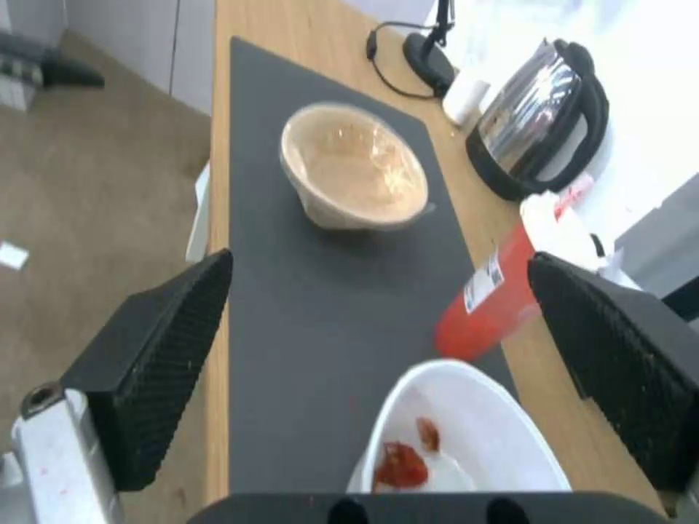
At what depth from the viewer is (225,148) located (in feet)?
1.447

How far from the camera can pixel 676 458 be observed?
0.071 metres

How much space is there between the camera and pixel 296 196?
18.23 inches

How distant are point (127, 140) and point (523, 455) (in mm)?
1506

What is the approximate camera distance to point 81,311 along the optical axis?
101.5 cm

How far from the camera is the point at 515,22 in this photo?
88.7 cm

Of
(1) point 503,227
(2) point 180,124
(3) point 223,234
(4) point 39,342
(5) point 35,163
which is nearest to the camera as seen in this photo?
(3) point 223,234

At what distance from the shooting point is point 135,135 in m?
1.362

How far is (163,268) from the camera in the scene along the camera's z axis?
1.194m

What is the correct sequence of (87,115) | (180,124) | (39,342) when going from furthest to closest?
(180,124) → (87,115) → (39,342)

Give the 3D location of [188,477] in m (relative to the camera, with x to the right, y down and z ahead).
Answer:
(-0.450, 0.451, 0.965)

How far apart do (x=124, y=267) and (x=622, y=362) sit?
131.4 cm

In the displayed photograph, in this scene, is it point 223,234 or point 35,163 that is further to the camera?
point 35,163

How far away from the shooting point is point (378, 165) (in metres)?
0.515

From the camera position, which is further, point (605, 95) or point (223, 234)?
point (605, 95)

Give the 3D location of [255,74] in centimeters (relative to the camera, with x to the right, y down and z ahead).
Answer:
(-14.5, -21.2, 53.6)

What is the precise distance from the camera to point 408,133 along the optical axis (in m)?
0.688

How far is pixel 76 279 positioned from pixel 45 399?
1.245 m

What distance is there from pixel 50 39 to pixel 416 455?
166.4cm

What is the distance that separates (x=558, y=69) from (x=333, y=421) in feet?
2.028

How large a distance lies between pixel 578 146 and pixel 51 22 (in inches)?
66.63

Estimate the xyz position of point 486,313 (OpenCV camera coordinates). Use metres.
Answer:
(0.152, 0.045, 0.396)

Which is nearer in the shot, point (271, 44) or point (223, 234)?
point (223, 234)
